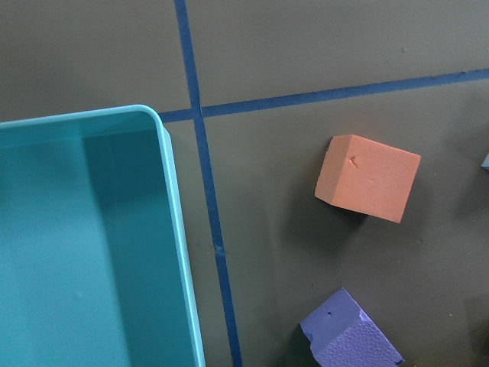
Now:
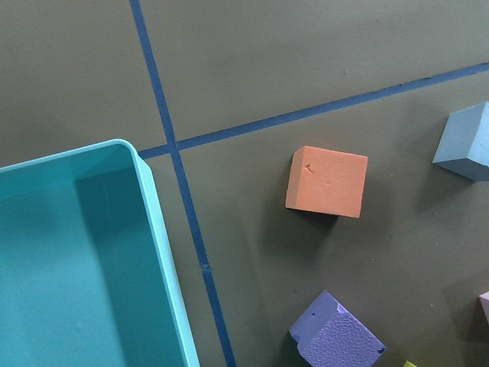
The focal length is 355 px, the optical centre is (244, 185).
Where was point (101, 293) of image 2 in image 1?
[104, 265]
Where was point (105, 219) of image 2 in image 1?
[115, 186]
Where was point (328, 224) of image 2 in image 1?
[358, 219]
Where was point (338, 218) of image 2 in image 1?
[369, 214]
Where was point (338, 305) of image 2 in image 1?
[361, 311]
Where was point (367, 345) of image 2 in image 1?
[385, 355]
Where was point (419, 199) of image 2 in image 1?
[459, 203]
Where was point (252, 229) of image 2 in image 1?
[274, 215]
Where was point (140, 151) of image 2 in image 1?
[160, 115]
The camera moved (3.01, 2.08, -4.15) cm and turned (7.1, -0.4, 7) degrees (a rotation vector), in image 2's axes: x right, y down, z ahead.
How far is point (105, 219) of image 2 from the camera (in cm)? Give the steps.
In image 1: (115, 186)
Lens distortion: small
With the camera's turn undone = (115, 186) rotated by (-7.1, 0.4, -7) degrees = (120, 246)
Disparity in y = 246 - 219 = 27 px
Pixels from centre = 246 - 185 = 61 px
Depth = (focal length * move down - pixels from centre * move ahead) / disparity = (355 * 2.08 - 61 * (-4.15)) / 27 = (738.4 - (-253.15)) / 27 = 991.55 / 27 = 36.7 cm
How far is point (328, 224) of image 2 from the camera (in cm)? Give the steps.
In image 1: (358, 219)
Lens distortion: small
With the camera's turn undone = (358, 219) rotated by (-7.1, 0.4, -7) degrees = (369, 249)
Disparity in x = 369 - 328 = 41 px
Pixels from centre = 369 - 244 = 125 px
Depth = (focal length * move right - pixels from centre * move ahead) / disparity = (355 * 3.01 - 125 * (-4.15)) / 41 = (1068.55 - (-518.75)) / 41 = 1587.3 / 41 = 38.7 cm
